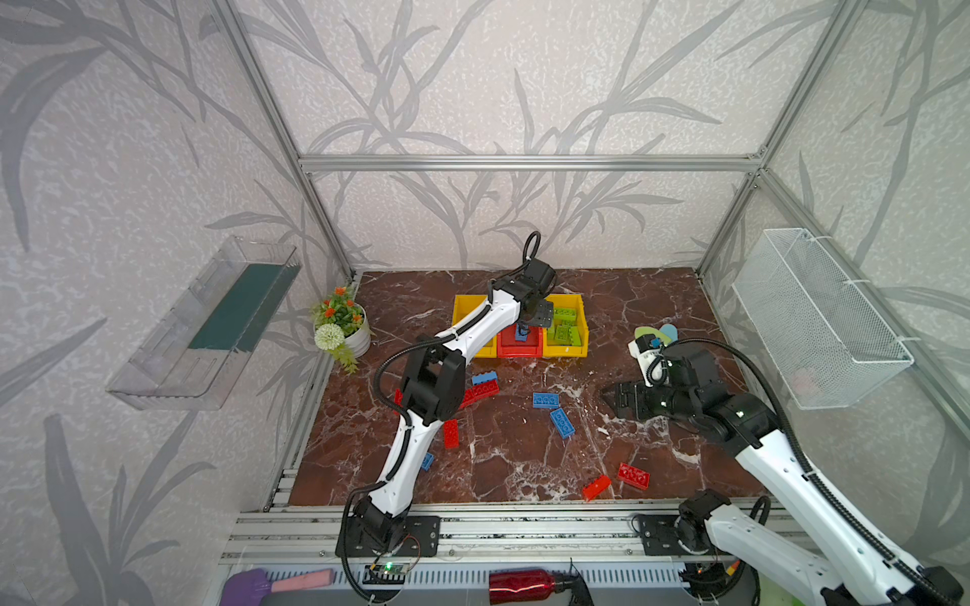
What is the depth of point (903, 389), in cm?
64.7
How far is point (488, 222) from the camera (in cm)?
113.1
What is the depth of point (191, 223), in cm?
66.9
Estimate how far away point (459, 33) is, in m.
0.766
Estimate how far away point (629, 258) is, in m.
1.245
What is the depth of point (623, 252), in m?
1.226
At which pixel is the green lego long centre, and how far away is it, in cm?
(566, 335), 103.3 cm
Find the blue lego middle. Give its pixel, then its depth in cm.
(547, 400), 92.5 cm
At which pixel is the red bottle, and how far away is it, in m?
(504, 585), 0.665 m
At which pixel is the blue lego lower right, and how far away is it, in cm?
(564, 425), 87.8 cm
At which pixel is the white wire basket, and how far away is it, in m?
(822, 357), 0.779 m
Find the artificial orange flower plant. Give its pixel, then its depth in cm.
(337, 319), 92.4 cm
